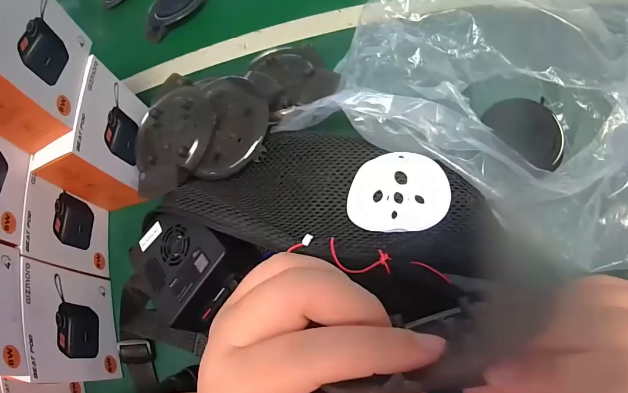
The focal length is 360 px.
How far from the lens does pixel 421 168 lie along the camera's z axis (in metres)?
0.224

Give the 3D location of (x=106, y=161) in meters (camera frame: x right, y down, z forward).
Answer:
(-0.173, -0.025, 0.263)

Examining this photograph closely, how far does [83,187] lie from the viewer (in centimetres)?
26.8

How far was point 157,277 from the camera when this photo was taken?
0.235m

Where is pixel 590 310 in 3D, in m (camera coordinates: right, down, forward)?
(0.090, 0.042, 0.091)

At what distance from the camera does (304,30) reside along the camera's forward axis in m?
0.336

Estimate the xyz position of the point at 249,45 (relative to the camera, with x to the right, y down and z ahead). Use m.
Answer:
(-0.072, -0.156, 0.353)

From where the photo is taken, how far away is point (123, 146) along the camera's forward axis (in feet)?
0.961

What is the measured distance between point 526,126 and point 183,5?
1.400ft

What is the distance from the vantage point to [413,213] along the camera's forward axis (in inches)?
8.45

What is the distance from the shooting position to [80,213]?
292 mm

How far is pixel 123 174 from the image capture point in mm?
283

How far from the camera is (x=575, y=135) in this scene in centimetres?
24.4
